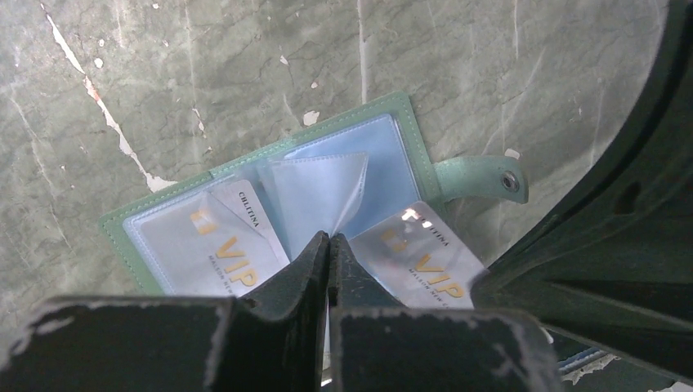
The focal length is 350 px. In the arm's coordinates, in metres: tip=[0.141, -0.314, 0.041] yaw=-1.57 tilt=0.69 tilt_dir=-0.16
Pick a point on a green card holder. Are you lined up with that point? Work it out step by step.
Green card holder: at (393, 110)
Going straight down, the gripper lands at: (326, 225)
Error right in the picture: about 0.033 m
Error up in the picture: about 0.054 m
Picture right, in the arm's axes = (cos(yaw), sin(yaw)) = (cos(-1.57), sin(-1.57)) = (0.001, -1.000)
Picture up, in the arm's axes = (-sin(yaw), cos(yaw)) = (1.000, 0.001)
Move = error right * picture right + error up * picture up = 0.033 * (0.001, -1.000) + 0.054 * (1.000, 0.001) = (0.054, -0.033) m
Goal = tip + move = (0.141, -0.314) + (0.054, -0.033) = (0.195, -0.347) m
Distance to move = sqrt(0.054^2 + (-0.033)^2) = 0.063 m
Lined up (within 0.02 m)? 0.063 >= 0.02, so no
